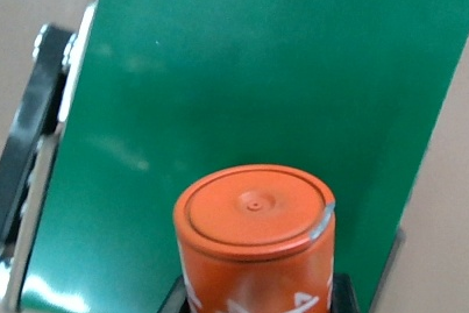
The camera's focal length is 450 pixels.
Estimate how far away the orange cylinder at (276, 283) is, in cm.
12.6
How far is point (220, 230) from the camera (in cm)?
11.9
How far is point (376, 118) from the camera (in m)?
0.195
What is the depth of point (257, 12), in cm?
18.0
